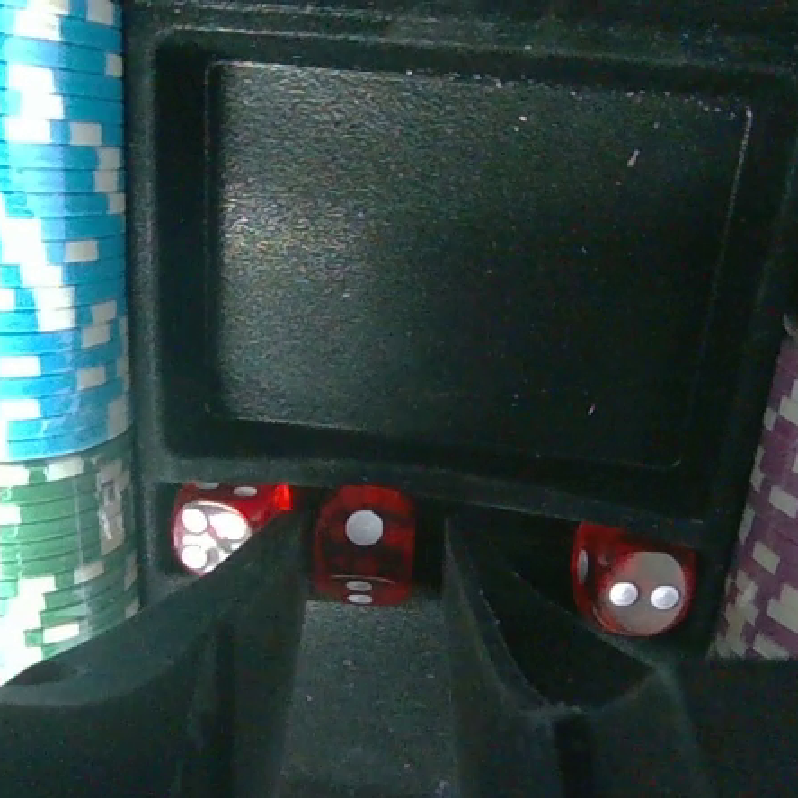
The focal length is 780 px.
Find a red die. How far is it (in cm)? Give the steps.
Position in the image: (631, 576)
Edge pixels: (571, 567), (688, 603)
Span in the image = √((688 - 571)² + (603 - 567)²) = 122 px
True span ≈ 2.1 cm
Depth = focal length · true span / span in the image = 780 · 2.1 / 122 = 13.4 cm
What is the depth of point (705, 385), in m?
0.137
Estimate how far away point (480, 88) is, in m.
0.129
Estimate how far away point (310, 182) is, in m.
0.138
